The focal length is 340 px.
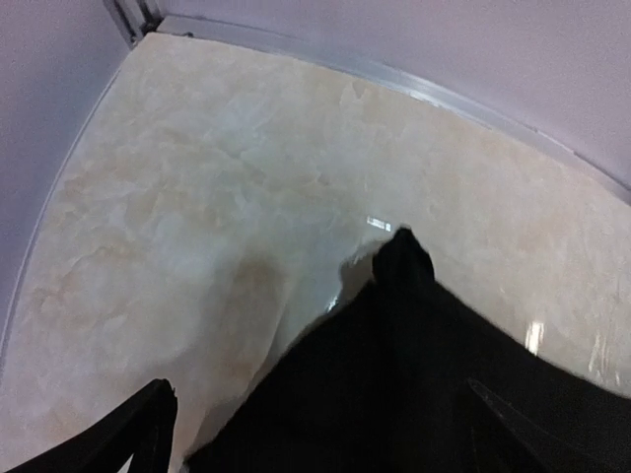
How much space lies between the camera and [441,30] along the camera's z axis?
0.579 ft

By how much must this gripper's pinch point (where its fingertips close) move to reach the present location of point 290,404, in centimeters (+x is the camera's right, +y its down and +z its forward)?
(-1.3, 4.1, 7.2)

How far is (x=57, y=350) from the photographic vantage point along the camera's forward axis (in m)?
0.164

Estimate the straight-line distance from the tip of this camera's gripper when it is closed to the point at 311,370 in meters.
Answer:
0.081

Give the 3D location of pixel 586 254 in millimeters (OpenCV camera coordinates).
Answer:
(203, 17, 192)

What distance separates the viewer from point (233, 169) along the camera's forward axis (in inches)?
7.61

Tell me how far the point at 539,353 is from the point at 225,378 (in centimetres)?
19.7

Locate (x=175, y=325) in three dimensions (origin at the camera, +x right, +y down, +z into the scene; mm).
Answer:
(-77, 53, 173)

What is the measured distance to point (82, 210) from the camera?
18.4 cm

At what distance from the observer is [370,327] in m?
0.177

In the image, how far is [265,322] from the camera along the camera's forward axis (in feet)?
0.576

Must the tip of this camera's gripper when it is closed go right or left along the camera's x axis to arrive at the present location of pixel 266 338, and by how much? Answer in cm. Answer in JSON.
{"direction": "left", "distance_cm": 2.5}

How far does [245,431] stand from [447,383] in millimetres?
116

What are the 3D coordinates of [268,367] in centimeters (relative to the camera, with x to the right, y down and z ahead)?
(-2.4, 7.3, 17.0)

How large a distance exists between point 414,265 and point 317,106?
0.115m

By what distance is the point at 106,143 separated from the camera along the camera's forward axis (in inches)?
7.66

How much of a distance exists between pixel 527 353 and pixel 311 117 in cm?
20.6

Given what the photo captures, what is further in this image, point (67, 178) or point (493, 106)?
point (493, 106)

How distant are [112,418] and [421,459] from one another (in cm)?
16.7

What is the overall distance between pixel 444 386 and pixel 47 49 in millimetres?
348

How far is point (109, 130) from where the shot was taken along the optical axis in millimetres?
197

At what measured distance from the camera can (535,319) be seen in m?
0.181

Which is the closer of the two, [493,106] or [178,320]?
[178,320]

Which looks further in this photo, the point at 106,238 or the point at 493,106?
the point at 493,106

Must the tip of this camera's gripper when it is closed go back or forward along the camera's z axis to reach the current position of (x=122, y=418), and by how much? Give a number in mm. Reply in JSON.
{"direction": "back", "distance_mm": 27}
